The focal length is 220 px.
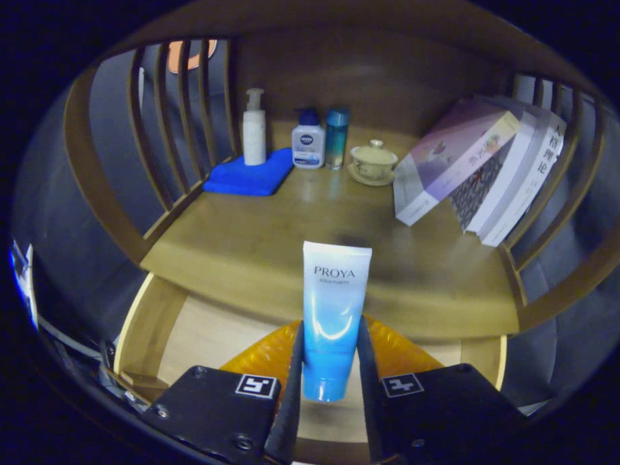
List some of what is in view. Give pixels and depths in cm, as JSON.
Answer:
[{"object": "tube", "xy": [333, 312], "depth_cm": 12.0}, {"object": "bottles", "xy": [307, 145], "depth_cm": 37.2}, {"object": "countertop", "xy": [275, 244], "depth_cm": 27.6}, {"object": "open drawer", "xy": [194, 332], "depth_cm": 28.8}]

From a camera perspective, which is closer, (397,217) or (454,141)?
(454,141)

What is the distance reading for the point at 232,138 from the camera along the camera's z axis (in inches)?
16.29

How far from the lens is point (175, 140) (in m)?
0.282

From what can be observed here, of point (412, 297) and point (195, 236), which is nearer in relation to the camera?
point (412, 297)

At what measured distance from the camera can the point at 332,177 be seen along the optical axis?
0.398 m

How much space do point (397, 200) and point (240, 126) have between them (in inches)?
14.71

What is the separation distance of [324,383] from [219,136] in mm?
479

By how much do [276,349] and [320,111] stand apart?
41.7 centimetres

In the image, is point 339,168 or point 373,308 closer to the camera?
point 373,308

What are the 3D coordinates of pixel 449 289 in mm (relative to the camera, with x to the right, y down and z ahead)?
(166, 79, 213)

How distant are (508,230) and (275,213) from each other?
0.368 metres

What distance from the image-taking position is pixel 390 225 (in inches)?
11.76

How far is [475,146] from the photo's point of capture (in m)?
0.171

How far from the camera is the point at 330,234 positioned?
0.943 feet

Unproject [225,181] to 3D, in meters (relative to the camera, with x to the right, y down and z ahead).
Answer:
(-0.153, -0.104, 0.356)

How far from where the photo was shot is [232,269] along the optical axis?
0.812ft

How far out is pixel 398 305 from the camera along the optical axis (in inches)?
8.12
